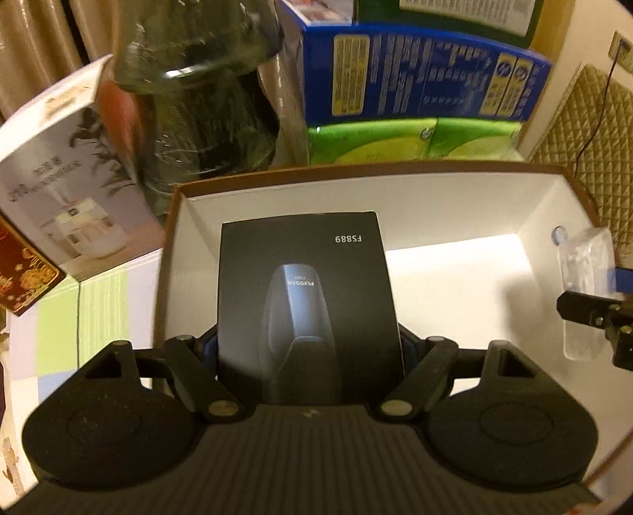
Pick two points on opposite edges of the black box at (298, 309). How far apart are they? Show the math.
True span ≈ 7.2 cm
Edges: (218, 313), (393, 306)
Apparent span = √((393 - 218)² + (313 - 306)²) = 175 px
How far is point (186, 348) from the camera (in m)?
0.09
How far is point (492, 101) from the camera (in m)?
0.24
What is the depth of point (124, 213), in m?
0.23
